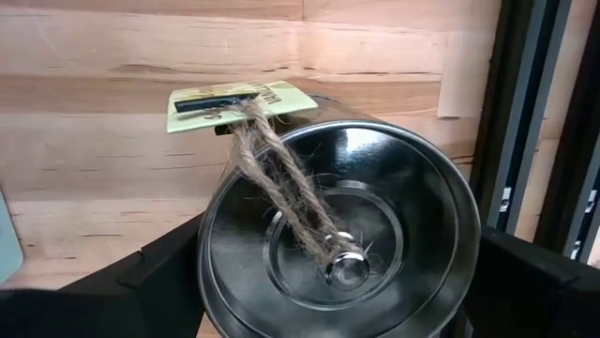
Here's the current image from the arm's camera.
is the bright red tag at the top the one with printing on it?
The tag there is pale yellow-green, not red, and it does have dark printing.
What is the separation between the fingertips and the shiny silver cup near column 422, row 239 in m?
I'd put it at 0.033 metres.
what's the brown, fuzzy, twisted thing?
a loop of twine
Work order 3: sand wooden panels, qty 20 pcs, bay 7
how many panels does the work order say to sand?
The work order says 20 pcs.
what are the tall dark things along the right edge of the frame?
They're black metal frame bars.
